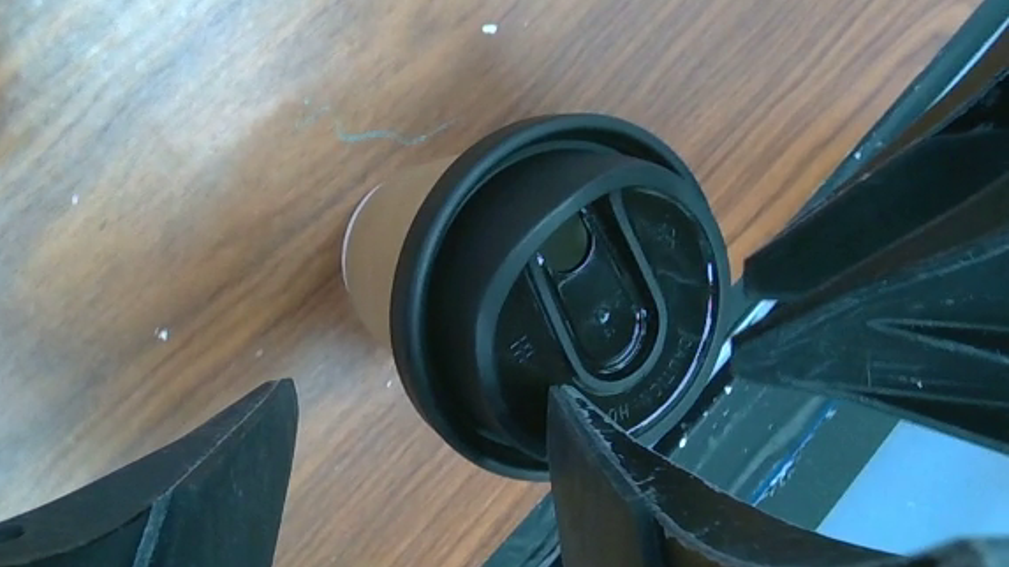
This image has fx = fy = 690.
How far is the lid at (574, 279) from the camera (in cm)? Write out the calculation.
Actual size ≈ 8.0 cm
Edge pixels: (397, 358), (711, 220)
Size in pixels = √((711 - 397)² + (358 - 220)²) = 343 px
Depth = focal length × actual size / size in pixels = 690 × 8.0 / 343 = 16.1 cm
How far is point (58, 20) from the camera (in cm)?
18.8
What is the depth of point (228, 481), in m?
0.101
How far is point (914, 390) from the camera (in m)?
0.156
